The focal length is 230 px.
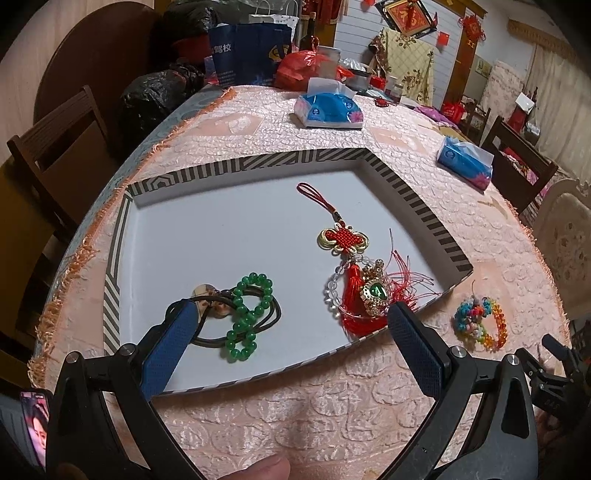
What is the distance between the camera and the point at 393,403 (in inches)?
5.24

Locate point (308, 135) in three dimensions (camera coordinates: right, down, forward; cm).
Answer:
(3.1, -19.9, 39.3)

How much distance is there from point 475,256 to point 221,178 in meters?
0.35

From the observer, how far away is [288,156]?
10.70 inches

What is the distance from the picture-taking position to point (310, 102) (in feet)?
1.31

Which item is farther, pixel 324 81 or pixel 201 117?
pixel 201 117

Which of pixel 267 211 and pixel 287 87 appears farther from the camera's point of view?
pixel 287 87

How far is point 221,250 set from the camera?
0.694 ft

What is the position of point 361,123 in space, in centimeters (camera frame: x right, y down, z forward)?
(14.9, -25.6, 43.0)

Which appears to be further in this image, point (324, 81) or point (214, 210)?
point (324, 81)

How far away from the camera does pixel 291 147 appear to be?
1.165 feet

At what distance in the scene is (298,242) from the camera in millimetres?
225

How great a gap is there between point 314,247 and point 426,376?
0.551ft

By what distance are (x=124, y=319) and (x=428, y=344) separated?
0.21 meters

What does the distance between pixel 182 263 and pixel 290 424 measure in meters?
0.17

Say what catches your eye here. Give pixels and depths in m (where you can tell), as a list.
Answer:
- green bead bracelet (251, 314)
- red Chinese-knot tassel charm (344, 240): 0.224 m
- green stone (375, 294): 0.175 m
- shallow striped box (425, 212): 0.232 m

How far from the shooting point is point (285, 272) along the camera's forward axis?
0.665 feet

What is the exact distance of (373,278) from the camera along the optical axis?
0.19 m
